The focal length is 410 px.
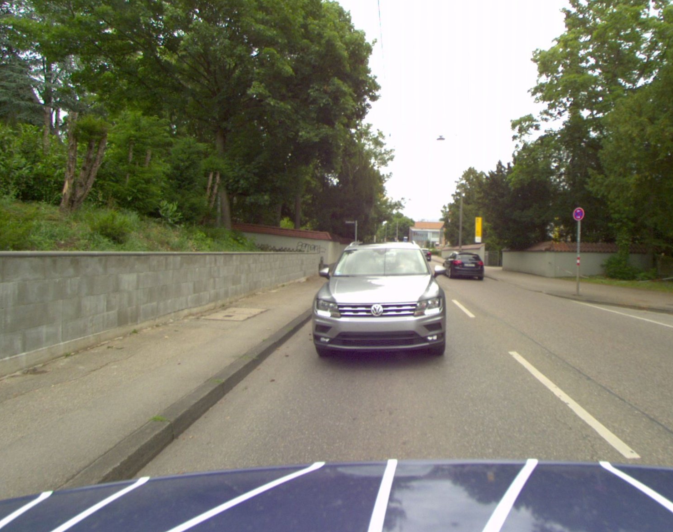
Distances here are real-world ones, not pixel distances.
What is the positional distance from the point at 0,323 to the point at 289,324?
454 cm

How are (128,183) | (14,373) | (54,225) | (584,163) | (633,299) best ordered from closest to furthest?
(14,373) < (54,225) < (128,183) < (633,299) < (584,163)

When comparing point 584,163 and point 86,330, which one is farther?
point 584,163

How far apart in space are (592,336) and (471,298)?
5729mm

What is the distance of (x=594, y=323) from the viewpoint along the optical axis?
8.64 metres

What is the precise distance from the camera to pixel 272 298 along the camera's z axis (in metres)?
12.3

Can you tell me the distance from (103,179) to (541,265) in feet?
68.8

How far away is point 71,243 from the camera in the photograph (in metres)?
8.31

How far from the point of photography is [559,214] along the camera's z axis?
22.2 meters

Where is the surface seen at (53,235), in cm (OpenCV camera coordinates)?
(-495, -57, 822)

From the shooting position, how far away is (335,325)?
18.1 feet

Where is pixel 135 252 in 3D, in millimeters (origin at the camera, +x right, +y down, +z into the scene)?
(-3845, -287, 8829)

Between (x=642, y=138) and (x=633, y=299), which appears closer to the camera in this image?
(x=642, y=138)

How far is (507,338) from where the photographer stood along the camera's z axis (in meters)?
6.93

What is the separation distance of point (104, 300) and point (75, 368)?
965 mm

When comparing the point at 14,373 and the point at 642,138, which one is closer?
the point at 14,373

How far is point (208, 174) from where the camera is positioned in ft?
49.8

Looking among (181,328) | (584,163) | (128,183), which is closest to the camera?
(181,328)

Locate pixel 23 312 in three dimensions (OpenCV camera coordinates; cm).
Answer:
(-321, 48, 489)

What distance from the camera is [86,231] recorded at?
8.78 m

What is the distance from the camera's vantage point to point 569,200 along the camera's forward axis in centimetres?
2442

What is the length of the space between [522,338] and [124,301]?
6383 mm

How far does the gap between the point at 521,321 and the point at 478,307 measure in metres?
2.17
